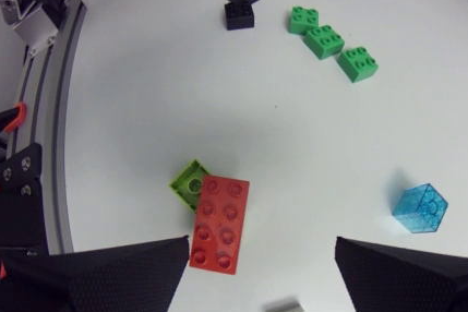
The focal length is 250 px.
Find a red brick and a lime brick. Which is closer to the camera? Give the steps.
Red brick: pixel (217, 223), depth ≈ 15.6 cm
Lime brick: pixel (190, 182), depth ≈ 19.0 cm
Comparison: 15.6 < 19.0
Closer: red brick
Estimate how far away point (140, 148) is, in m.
0.214
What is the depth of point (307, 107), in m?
0.232
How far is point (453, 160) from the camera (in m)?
0.232
